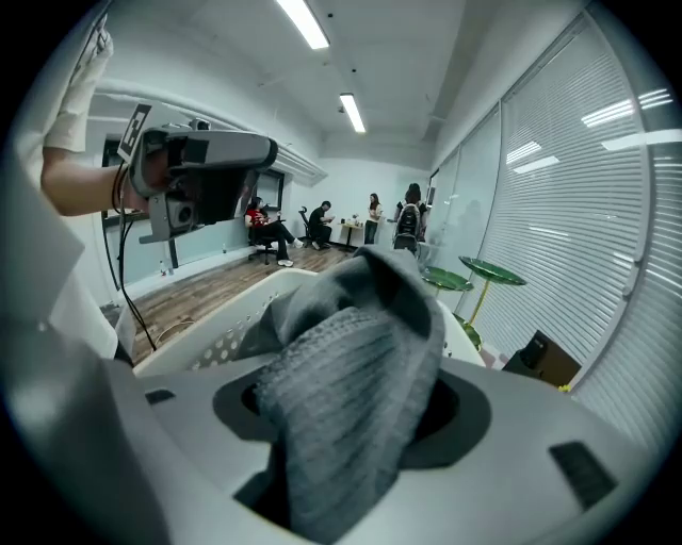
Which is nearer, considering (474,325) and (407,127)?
(474,325)

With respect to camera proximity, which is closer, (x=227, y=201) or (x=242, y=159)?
(x=242, y=159)

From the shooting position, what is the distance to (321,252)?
12.752 ft

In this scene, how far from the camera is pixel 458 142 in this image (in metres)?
1.639

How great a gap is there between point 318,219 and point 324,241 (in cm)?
57.3

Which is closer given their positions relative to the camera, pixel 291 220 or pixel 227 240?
pixel 227 240

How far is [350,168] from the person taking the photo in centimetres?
388.3

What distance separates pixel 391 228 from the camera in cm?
408.6

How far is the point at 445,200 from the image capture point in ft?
7.095

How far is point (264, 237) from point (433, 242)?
2.969 metres

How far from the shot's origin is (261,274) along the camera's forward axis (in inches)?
90.59

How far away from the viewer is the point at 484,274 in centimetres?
29.0

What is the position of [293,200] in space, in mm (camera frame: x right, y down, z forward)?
(-1285, -1754, 3725)

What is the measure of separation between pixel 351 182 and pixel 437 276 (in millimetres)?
4205

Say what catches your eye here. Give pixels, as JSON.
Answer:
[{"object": "thick grey knit garment", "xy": [351, 362]}]

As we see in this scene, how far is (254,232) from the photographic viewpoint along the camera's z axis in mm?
2697

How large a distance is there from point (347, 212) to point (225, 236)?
300.7cm

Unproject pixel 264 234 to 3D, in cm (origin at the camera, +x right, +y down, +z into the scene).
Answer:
(-146.2, -65.9, 271.6)
